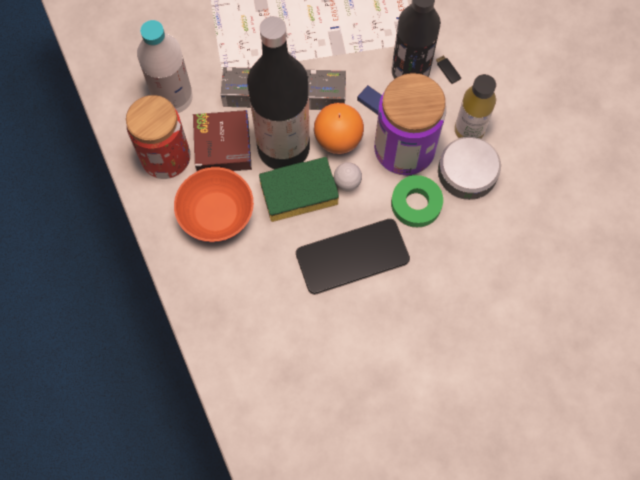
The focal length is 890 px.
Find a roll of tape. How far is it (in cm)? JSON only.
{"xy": [423, 189], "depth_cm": 122.9}
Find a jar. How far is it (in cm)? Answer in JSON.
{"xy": [158, 137], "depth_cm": 114.2}
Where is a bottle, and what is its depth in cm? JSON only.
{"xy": [279, 99], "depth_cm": 107.6}
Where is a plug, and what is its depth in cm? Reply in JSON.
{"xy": [448, 69], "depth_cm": 130.8}
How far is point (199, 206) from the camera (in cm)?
123.7
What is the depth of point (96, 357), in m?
2.023
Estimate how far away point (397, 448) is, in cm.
112.6
